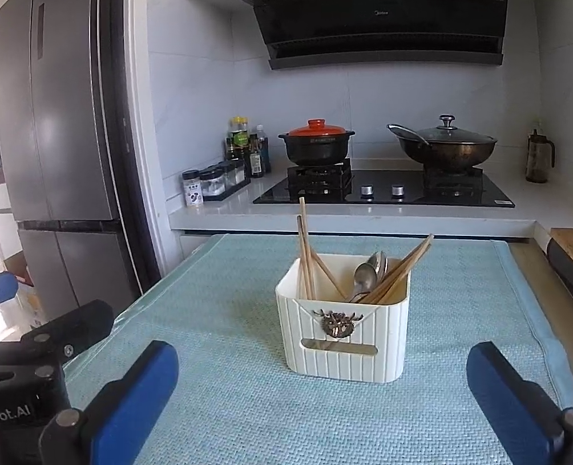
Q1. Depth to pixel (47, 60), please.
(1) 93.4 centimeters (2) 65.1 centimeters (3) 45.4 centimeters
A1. (1) 93.4 centimeters

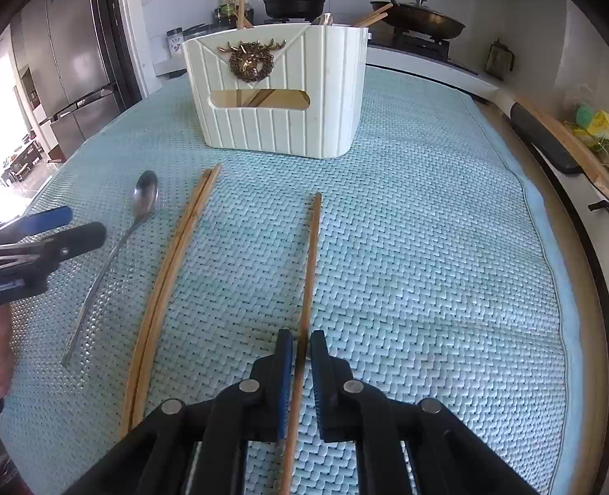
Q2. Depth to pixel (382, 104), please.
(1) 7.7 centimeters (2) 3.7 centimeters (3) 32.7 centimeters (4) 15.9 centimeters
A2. (3) 32.7 centimeters

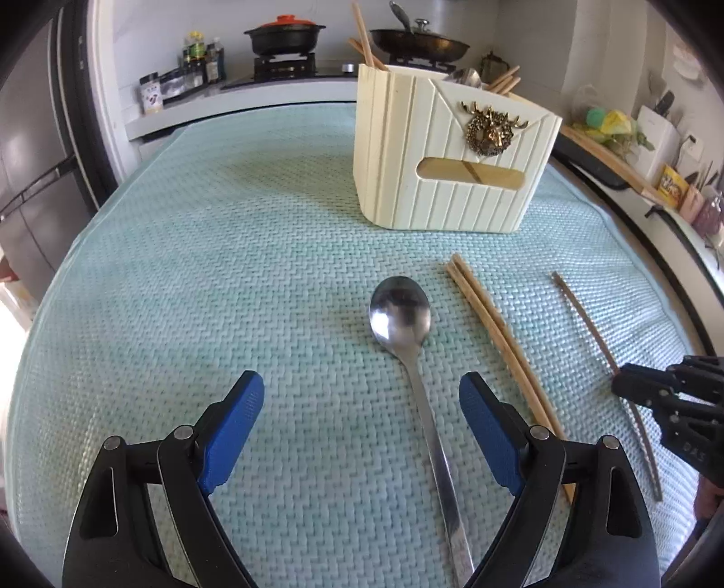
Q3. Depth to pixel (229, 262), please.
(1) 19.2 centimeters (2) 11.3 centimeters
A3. (1) 19.2 centimeters

